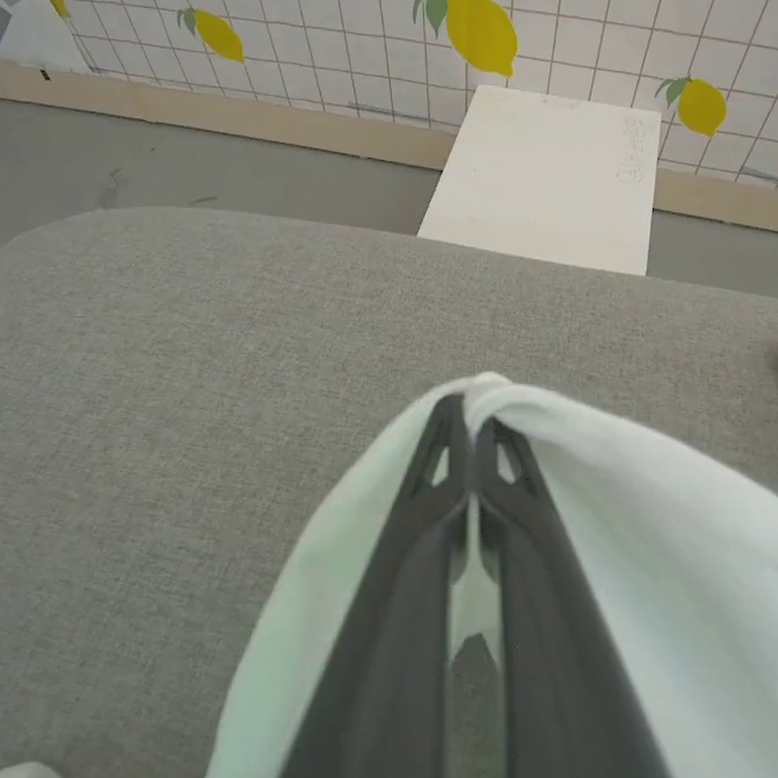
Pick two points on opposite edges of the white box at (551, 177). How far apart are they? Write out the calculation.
Real span ≈ 21.2 cm
Edge pixels: (446, 161), (652, 194)
Apparent span = √((652 - 446)² + (194 - 161)²) = 209 px
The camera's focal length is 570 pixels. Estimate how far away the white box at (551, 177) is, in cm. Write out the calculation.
Depth = focal length · real span / apparent span = 570 · 21.2 / 209 = 57.8 cm
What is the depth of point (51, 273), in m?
0.258
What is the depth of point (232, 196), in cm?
77.9
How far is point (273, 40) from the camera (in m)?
0.692
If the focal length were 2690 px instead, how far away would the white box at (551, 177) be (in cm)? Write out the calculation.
Depth = focal length · real span / apparent span = 2690 · 21.2 / 209 = 272.9 cm
